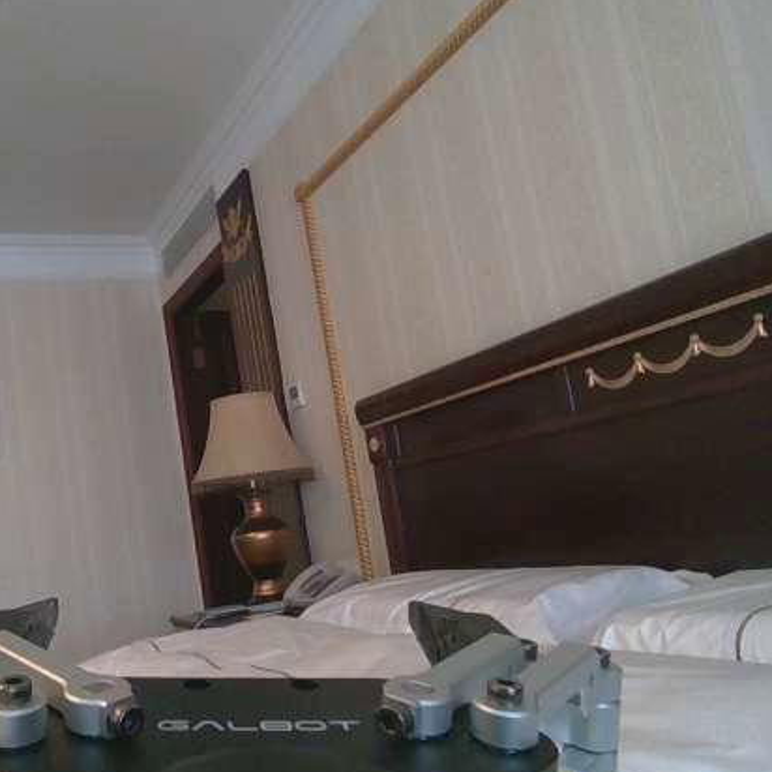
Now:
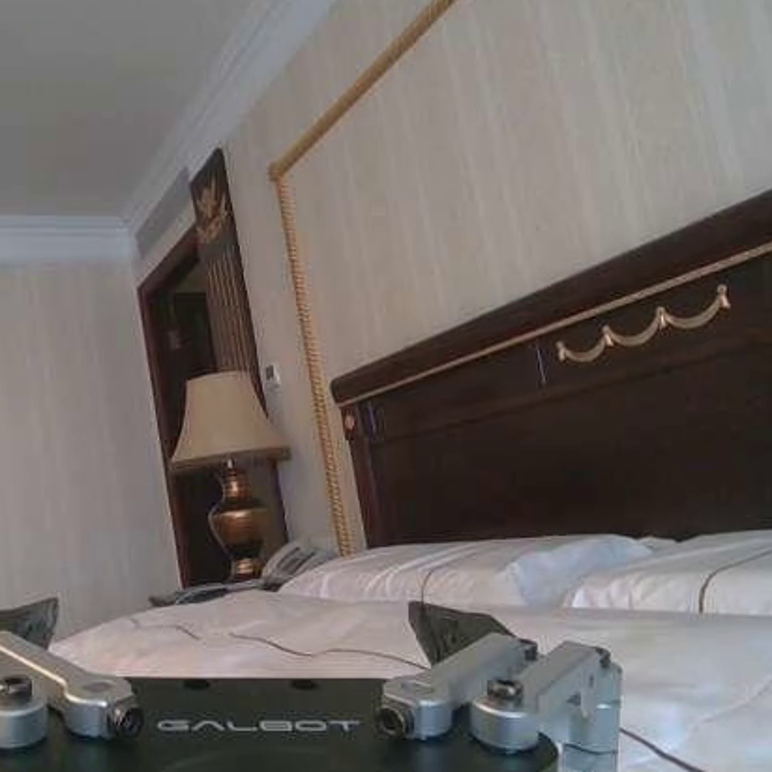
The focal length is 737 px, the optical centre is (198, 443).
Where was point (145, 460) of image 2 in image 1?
[168, 478]
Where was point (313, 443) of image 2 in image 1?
[338, 465]
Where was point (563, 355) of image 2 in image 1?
[592, 381]
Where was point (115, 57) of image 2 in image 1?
[143, 80]
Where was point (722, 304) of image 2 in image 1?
[759, 333]
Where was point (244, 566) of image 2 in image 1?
[266, 588]
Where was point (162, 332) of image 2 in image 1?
[186, 350]
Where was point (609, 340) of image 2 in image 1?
[641, 367]
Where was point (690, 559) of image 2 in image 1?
[726, 596]
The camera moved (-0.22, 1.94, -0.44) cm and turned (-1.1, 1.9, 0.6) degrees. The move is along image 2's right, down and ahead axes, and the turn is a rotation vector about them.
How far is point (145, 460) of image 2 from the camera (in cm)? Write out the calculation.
Same point in image 1: (168, 478)
Lens distortion: small
Corrected for the turn = (168, 478) rotated by (1.1, -1.9, -0.6) degrees = (144, 464)
Shift in y = 464 - 460 = 4 px, too small to triangulate
Depth by eye ≈ 385.4 cm
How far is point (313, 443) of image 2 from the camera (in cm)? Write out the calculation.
Same point in image 1: (338, 465)
Lens distortion: small
Corrected for the turn = (338, 465) rotated by (1.1, -1.9, -0.6) degrees = (313, 449)
Shift in y = 449 - 443 = 6 px, too small to triangulate
Depth by eye ≈ 250.9 cm
